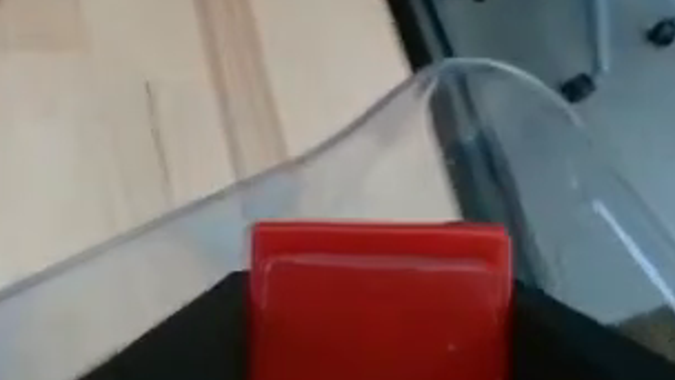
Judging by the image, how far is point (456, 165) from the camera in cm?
31.7

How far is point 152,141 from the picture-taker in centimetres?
26.8

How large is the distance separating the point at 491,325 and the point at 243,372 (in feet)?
0.107

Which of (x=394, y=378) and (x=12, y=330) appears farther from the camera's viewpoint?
(x=12, y=330)

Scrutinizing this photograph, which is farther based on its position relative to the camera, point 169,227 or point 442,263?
point 169,227

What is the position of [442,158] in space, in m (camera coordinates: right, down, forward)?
(0.046, -0.014, 0.316)

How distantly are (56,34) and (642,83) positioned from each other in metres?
1.832

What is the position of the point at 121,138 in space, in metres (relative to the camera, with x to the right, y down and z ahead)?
(-0.081, -0.019, 0.264)

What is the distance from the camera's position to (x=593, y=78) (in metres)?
1.747

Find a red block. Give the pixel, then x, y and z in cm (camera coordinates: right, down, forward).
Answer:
[378,363], at (0.5, 2.2, 9.3)

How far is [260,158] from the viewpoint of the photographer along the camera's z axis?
0.928ft

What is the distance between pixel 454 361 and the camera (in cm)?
9.3

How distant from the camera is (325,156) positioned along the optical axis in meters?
0.295

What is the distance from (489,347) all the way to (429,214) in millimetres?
209

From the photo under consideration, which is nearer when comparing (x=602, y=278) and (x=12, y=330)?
(x=12, y=330)

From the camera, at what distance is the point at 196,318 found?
87 mm

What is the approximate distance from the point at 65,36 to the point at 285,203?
0.108 meters

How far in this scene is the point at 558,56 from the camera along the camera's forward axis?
1788 mm
